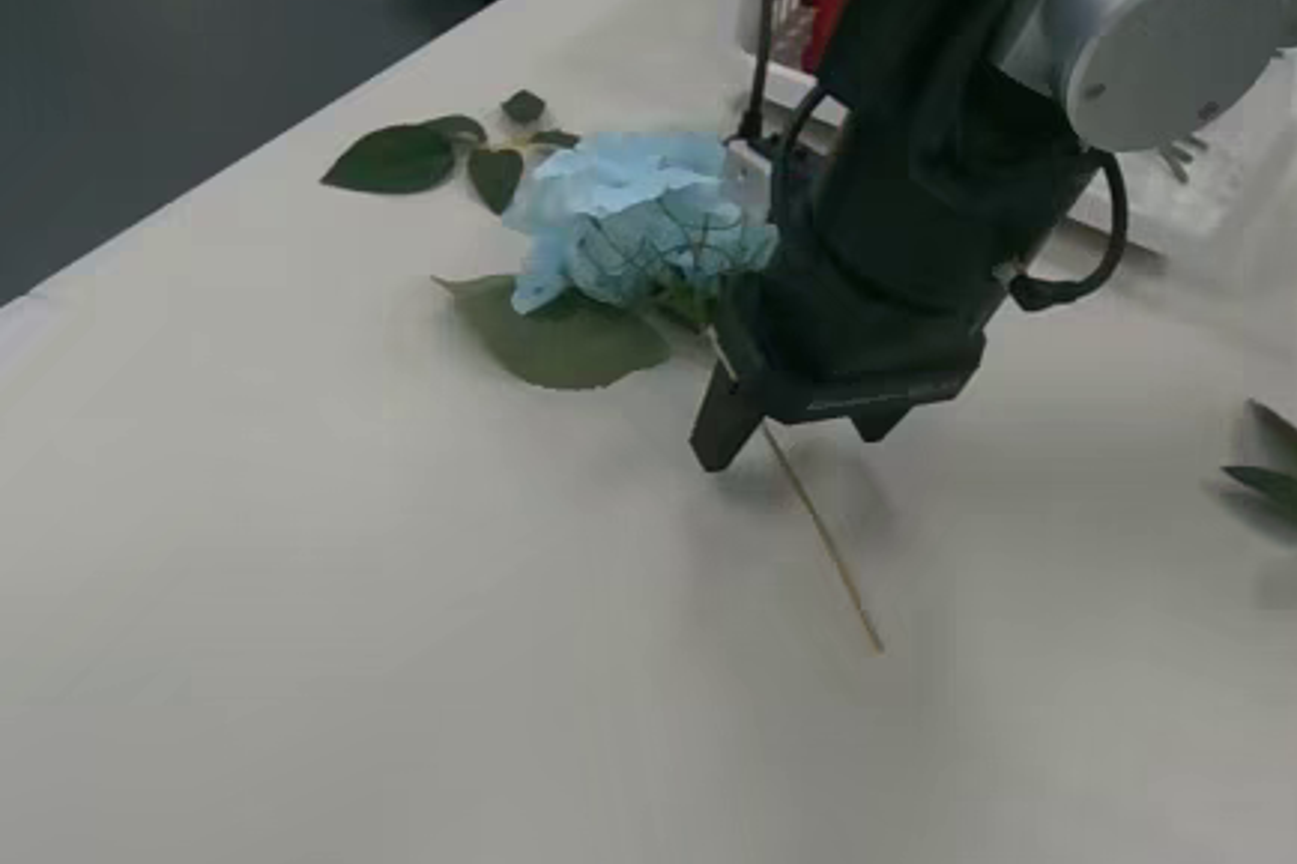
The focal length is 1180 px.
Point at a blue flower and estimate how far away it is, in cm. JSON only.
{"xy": [605, 219], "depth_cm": 52.7}
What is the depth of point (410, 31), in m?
2.27
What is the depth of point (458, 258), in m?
0.62
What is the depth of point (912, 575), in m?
0.53
